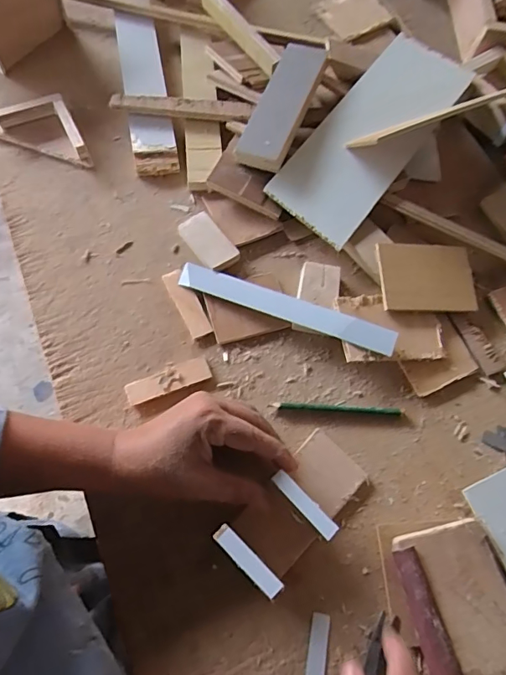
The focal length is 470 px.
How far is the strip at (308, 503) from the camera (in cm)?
34.5
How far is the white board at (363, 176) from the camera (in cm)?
50.4
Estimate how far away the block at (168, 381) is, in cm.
42.3
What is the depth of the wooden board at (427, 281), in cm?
45.8
